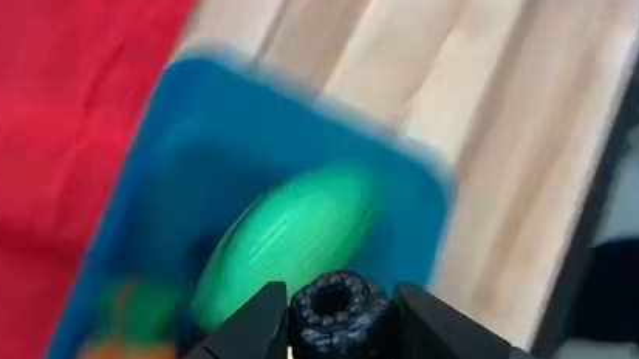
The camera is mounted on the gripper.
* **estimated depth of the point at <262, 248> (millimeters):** 212
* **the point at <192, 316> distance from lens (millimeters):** 210
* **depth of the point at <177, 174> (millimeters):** 239
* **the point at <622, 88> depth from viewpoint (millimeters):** 355
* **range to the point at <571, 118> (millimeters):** 335
